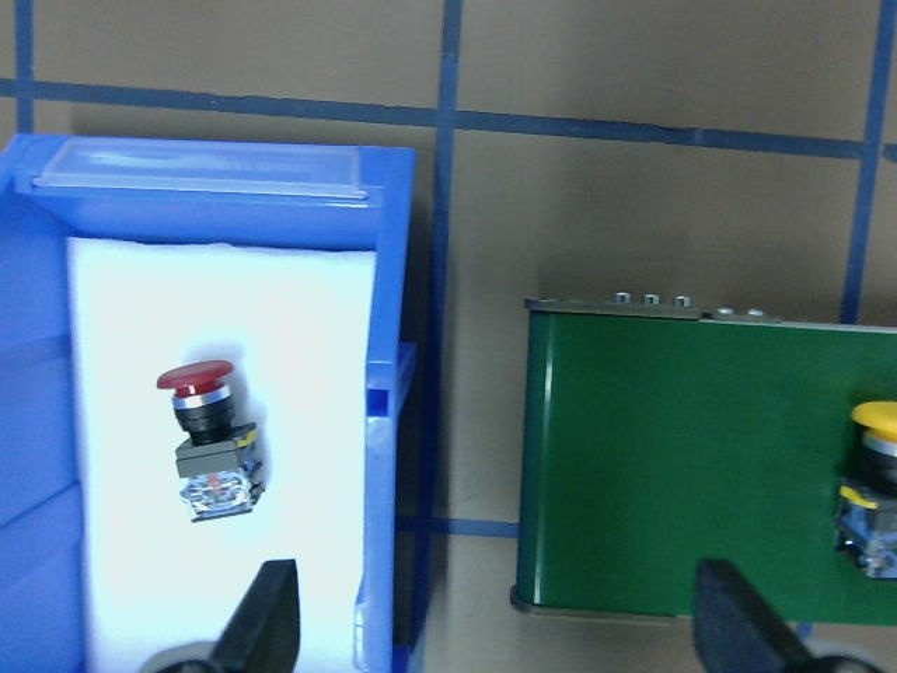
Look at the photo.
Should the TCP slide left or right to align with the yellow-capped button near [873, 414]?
Right for the yellow-capped button near [873, 414].
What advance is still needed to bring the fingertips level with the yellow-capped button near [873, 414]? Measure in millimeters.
Roughly 150 mm.
